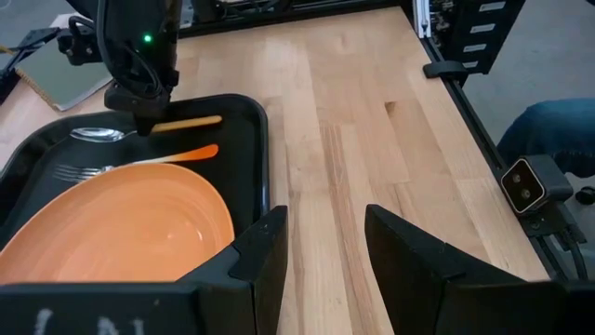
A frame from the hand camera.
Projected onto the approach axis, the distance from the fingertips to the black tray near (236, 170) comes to 25.0cm.
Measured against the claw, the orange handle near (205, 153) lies left.
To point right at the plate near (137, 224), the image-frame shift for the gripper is down.
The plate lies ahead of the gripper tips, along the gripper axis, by 19.8cm.
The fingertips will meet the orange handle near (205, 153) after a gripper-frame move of 13.3cm to the left, 5.7cm down and 27.6cm forward.
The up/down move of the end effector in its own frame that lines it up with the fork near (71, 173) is 8.5cm down.
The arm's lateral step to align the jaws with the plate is 19.4cm to the left.
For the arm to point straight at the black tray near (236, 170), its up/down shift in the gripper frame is 7.1cm down.
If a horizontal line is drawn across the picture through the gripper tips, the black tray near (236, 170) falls above it.
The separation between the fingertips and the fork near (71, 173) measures 42.8cm.
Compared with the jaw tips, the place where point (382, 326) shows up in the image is lower.
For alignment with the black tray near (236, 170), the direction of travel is left.
